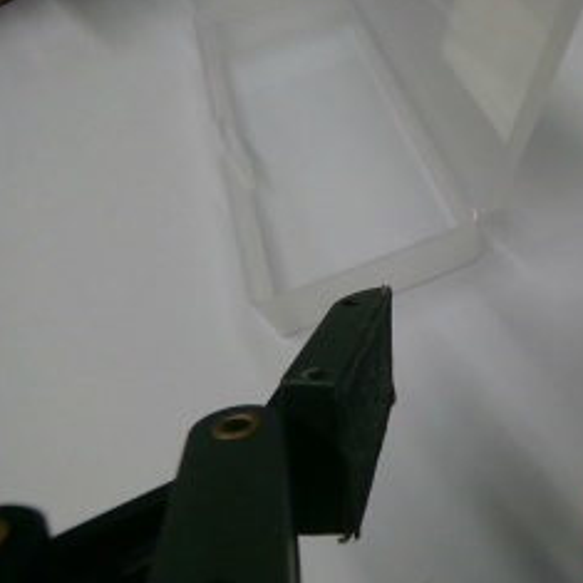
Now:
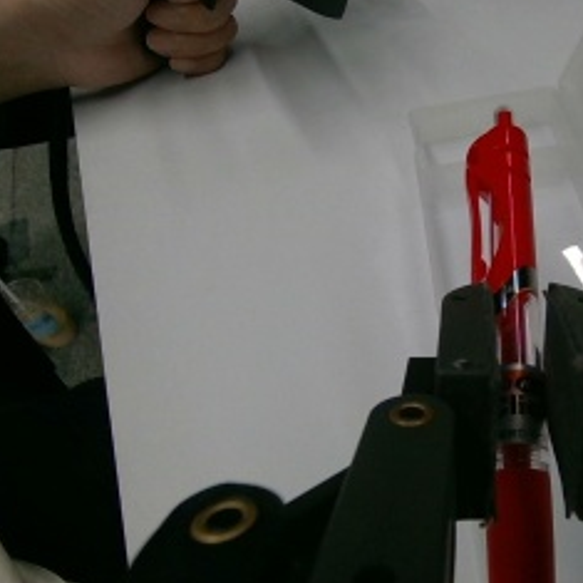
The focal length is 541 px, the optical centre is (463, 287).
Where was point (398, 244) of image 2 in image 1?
[191, 97]
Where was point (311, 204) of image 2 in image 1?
[109, 87]
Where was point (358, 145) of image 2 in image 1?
[152, 34]
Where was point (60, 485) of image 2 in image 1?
out of view
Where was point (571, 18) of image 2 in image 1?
out of view
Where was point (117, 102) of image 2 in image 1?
out of view
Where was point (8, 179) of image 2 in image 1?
out of view
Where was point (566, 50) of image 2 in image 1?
out of view
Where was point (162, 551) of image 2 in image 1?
on the gripper
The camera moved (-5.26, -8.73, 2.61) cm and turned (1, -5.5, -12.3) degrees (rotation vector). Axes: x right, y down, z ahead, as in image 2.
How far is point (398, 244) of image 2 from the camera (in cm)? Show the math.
Match in image 1: (191, 97)
Lens distortion: small
With the camera's turn undone = (191, 97) rotated by (-1, 5.5, 12.3) degrees = (297, 69)
Parallax in y = 69 − 244 = -175 px
Pixels from centre = 69 − 287 = -218 px
Depth = (focal length × move down − pixels from centre × move ahead) / parallax = (541 × (-8.73) − (-218) × 2.61) / (-175) = (-4722.93 − (-568.98)) / (-175) = -4153.95 / (-175) = 23.7 cm
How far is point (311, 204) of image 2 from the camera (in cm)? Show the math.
Match in image 1: (109, 87)
Lens distortion: small
With the camera's turn undone = (109, 87) rotated by (-1, 5.5, 12.3) degrees = (226, 46)
Parallax in y = 46 − 204 = -158 px
Pixels from centre = 46 − 287 = -241 px
Depth = (focal length × move down − pixels from centre × move ahead) / parallax = (541 × (-8.73) − (-241) × 2.61) / (-158) = (-4722.93 − (-629.01)) / (-158) = -4093.92 / (-158) = 25.9 cm
